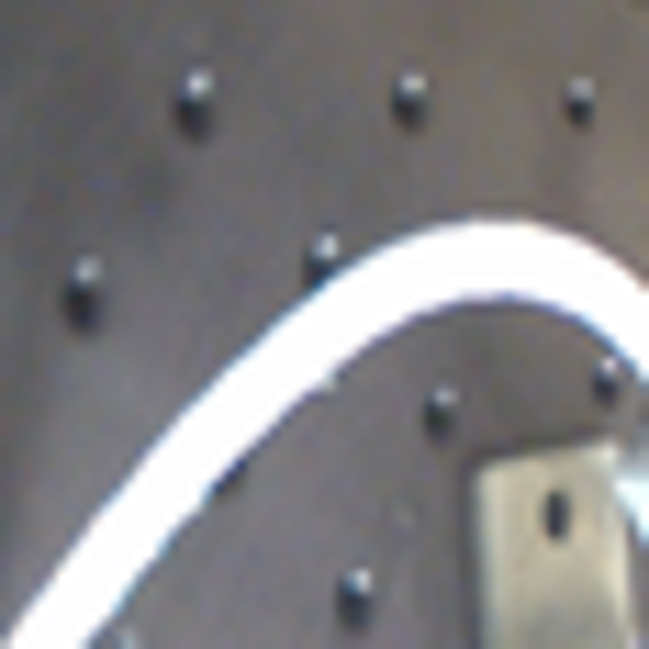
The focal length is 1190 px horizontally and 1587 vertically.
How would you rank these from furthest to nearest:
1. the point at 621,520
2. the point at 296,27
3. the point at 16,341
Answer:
1. the point at 621,520
2. the point at 296,27
3. the point at 16,341

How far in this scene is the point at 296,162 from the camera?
162mm

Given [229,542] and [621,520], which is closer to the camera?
[229,542]

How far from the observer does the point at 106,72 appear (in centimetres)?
14.8

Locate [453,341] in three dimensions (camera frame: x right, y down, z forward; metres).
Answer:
(0.019, 0.002, 0.174)

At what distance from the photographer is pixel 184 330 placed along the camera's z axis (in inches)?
5.94

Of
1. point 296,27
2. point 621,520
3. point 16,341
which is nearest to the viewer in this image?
point 16,341

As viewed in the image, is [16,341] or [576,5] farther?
[576,5]

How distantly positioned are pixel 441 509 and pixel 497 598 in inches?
0.50

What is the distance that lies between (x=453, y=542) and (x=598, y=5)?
2.94 inches

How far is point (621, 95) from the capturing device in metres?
0.197

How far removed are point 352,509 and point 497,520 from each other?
23 millimetres

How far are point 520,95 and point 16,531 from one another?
94mm

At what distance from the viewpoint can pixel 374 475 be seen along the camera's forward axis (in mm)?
165

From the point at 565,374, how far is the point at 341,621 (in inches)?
1.96

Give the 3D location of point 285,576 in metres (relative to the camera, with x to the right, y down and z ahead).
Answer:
(-0.005, 0.025, 0.156)

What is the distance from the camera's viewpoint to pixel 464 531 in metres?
0.172

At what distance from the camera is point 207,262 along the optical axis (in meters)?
0.153

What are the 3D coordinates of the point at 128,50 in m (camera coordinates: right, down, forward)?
(-0.025, -0.026, 0.150)

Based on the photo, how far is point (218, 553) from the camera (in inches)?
5.94

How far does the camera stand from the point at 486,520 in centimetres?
16.9

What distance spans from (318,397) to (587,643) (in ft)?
0.177

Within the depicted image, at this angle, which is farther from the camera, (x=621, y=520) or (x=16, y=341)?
(x=621, y=520)
